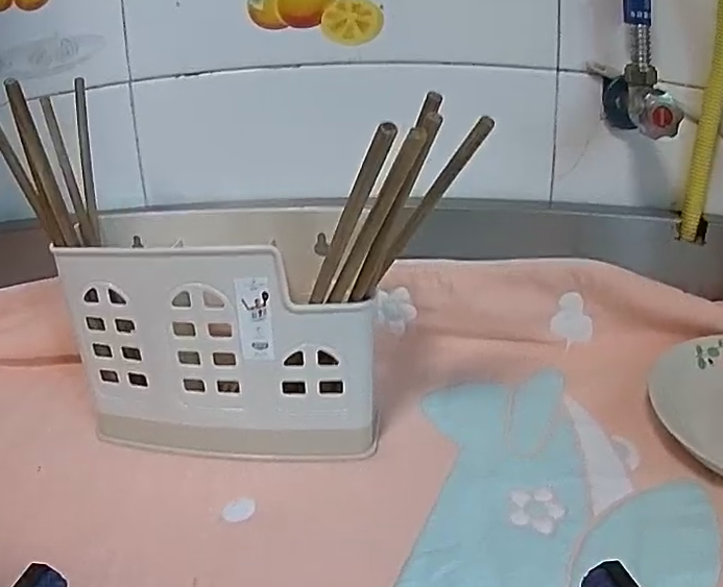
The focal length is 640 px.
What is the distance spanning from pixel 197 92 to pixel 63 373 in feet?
0.828

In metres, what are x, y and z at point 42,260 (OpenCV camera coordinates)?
(-0.272, -0.036, 0.505)

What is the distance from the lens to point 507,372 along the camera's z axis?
0.483 m

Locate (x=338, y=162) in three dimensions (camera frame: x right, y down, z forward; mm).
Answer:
(-17, -103, 497)

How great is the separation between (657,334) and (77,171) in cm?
49.6

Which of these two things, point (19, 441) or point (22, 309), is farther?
point (22, 309)

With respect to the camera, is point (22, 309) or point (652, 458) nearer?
point (652, 458)

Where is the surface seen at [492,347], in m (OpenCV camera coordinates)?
(0.105, 0.042, 0.506)

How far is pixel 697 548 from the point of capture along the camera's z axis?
1.005ft

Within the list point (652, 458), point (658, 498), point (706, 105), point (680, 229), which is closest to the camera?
point (658, 498)

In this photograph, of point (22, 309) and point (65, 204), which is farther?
point (22, 309)

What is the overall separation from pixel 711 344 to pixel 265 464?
35.5 centimetres

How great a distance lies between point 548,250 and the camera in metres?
0.490

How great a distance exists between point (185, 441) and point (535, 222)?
0.303m

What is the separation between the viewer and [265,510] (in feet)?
1.150

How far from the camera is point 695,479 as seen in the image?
36.2 cm

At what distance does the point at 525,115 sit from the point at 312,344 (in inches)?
10.08

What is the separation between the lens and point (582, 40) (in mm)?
447

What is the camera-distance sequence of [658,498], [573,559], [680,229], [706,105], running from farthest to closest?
[680,229], [706,105], [658,498], [573,559]

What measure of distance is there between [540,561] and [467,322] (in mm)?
228

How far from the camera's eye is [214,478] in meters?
0.376

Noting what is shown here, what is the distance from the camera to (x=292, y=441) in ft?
1.273

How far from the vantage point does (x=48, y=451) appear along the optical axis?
39.4cm
